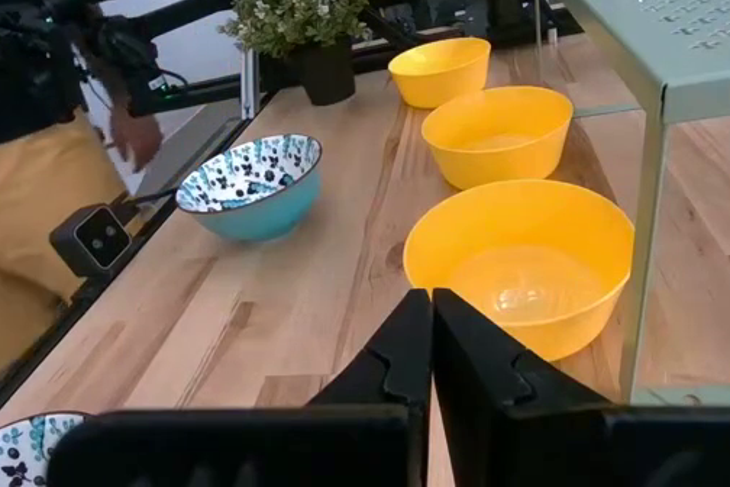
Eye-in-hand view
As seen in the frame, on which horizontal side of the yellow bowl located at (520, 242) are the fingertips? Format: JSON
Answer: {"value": "left"}
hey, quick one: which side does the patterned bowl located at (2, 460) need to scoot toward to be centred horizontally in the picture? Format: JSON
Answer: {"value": "right"}
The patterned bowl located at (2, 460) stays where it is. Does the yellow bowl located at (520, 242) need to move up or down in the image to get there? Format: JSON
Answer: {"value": "down"}
